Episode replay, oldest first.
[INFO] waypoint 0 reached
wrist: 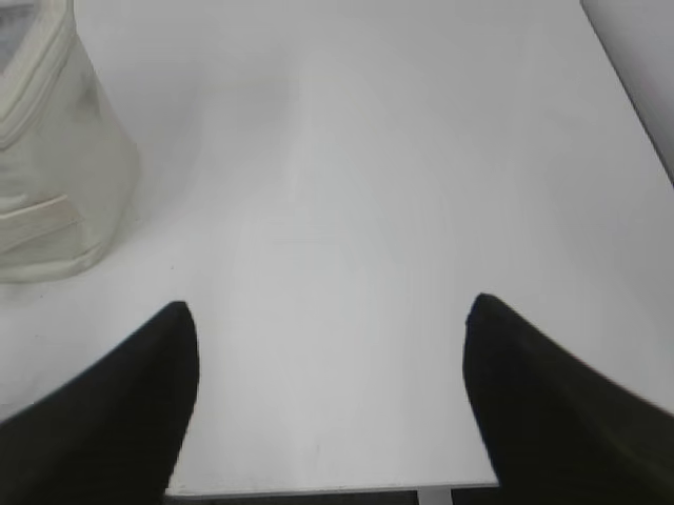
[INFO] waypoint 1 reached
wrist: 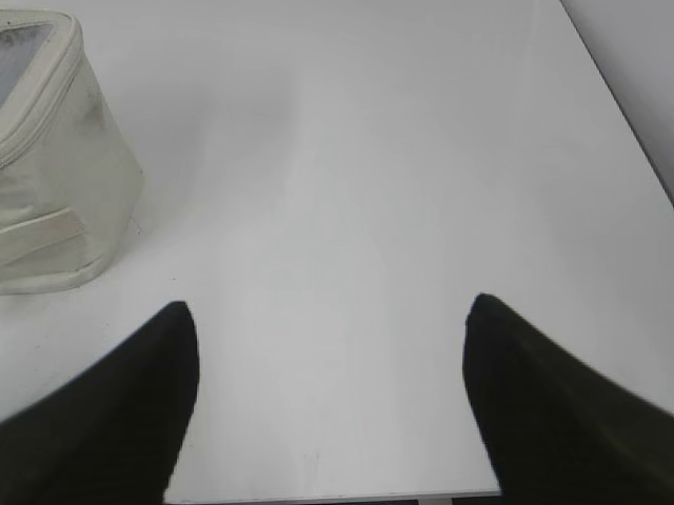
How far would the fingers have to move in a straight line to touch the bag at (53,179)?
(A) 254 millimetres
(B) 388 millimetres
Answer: A
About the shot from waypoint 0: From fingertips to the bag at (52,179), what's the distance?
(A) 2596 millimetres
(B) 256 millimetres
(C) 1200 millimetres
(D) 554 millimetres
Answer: B
